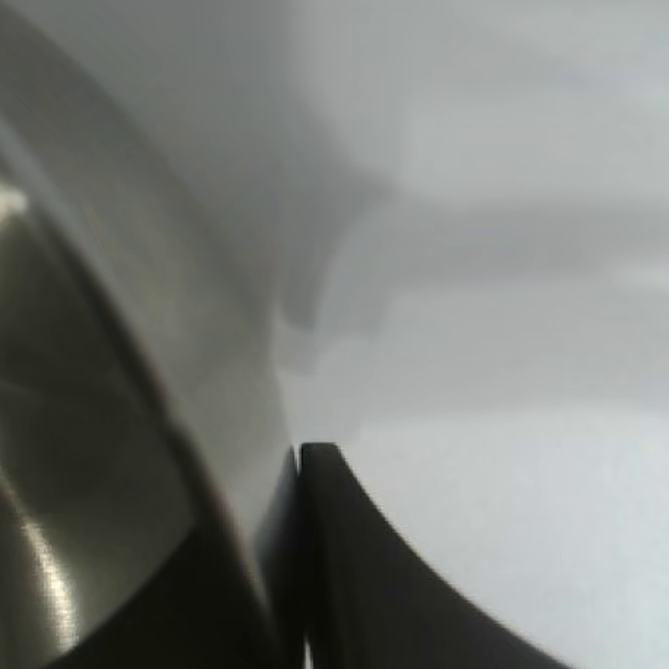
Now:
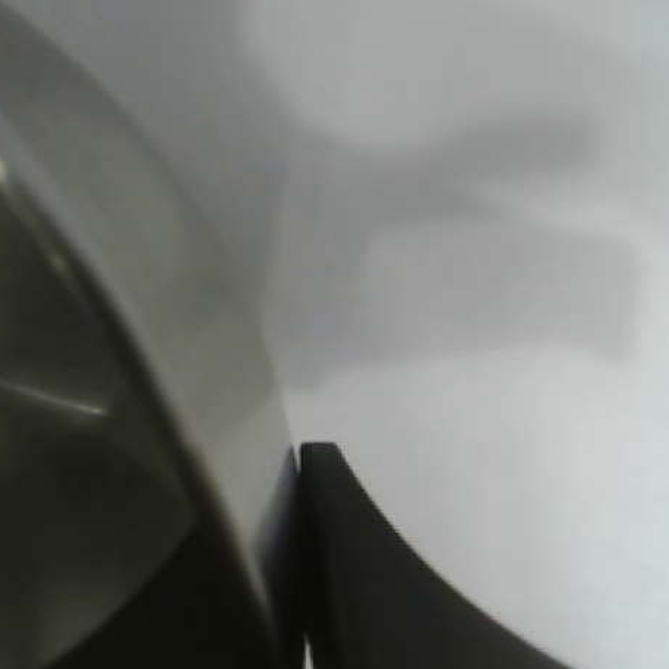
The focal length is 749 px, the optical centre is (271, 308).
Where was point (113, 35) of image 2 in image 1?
out of view
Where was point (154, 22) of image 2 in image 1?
out of view
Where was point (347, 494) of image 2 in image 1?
on the gripper
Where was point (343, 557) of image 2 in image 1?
on the gripper
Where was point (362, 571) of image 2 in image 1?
on the gripper
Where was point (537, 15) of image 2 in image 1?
out of view
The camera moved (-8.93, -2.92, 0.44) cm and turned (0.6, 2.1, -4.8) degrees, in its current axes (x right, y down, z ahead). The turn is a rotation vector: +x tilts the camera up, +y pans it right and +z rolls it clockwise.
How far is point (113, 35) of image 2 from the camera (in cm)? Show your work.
In image 1: out of view, so can't triangulate
Depth by eye: about 17.8 cm
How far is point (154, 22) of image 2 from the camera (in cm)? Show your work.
In image 1: out of view, so can't triangulate
Depth by eye: about 17.6 cm
